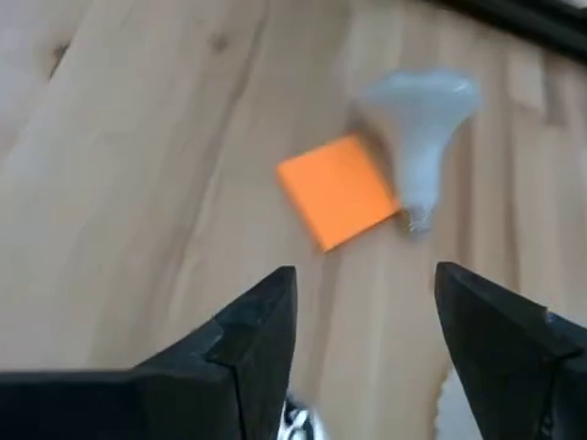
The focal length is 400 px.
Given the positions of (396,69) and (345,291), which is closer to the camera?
(345,291)

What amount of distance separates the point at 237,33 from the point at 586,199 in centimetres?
37.2

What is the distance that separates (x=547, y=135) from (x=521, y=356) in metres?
0.413

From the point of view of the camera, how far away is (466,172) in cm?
34.9

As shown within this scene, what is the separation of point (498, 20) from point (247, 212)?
36.6cm

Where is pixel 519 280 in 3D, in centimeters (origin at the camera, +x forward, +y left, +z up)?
(32.2, -19.4, -5.2)

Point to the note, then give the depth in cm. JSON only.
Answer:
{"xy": [339, 191], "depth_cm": 31.1}

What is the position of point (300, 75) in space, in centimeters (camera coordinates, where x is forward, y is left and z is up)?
(34.9, -0.7, 12.7)

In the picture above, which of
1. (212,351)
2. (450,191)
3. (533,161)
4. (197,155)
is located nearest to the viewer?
(212,351)

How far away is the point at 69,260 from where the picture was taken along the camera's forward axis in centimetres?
26.2

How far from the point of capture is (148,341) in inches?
10.01

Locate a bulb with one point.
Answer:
(421, 128)

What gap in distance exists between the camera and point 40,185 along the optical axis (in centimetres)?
27.4

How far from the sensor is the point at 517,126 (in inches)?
15.10

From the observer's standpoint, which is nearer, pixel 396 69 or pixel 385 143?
pixel 385 143

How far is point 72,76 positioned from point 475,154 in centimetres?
34.0

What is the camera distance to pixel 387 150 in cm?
33.9

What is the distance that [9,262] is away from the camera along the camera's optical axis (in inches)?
10.05

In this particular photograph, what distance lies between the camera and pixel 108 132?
0.296 m
